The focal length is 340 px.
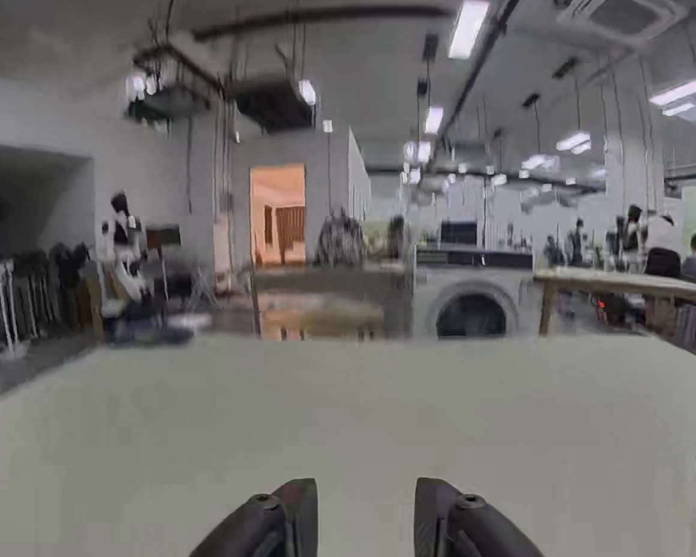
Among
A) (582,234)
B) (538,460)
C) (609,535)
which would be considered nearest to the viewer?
(609,535)

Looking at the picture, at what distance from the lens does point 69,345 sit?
2.970 meters

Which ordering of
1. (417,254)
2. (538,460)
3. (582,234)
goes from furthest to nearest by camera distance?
(582,234)
(417,254)
(538,460)

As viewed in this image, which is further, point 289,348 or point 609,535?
point 289,348

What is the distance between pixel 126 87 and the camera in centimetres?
483.5

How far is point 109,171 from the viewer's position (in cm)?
426.9

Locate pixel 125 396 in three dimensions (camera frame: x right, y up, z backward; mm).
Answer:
(-479, -232, -599)

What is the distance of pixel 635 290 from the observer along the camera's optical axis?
142.9cm

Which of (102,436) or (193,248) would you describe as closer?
(102,436)

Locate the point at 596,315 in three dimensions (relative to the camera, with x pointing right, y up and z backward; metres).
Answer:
(3.594, -0.416, -4.080)

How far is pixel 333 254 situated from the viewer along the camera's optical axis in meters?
1.815

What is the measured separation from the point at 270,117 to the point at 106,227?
3.602 metres

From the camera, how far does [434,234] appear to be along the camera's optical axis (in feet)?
27.262

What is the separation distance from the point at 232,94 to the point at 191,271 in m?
3.075

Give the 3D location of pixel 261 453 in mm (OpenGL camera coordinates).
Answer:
(-133, -258, -453)

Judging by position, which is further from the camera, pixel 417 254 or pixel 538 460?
pixel 417 254

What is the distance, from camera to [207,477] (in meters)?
0.384

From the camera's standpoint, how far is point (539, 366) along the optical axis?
2.552 ft

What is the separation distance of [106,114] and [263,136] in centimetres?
315.9

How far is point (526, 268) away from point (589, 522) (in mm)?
1401

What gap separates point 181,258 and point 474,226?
6569mm

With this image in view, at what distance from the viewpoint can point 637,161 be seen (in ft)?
16.080

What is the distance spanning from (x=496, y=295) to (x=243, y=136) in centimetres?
651.5
